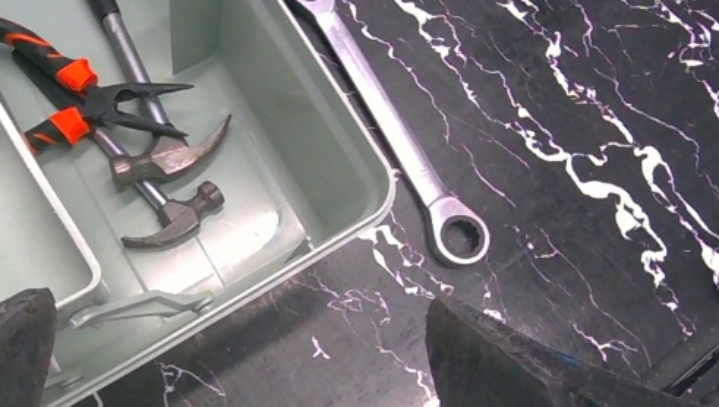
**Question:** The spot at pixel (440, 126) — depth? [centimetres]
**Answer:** 44.2 cm.

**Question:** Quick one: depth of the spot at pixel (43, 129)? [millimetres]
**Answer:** 348 mm.

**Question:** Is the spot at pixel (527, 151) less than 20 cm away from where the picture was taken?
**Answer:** No.

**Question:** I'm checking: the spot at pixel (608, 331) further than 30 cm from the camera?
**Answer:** Yes.

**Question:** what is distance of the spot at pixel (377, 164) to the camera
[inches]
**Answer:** 11.9 in.

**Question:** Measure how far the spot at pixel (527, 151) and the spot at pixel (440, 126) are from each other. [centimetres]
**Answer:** 6.1 cm.

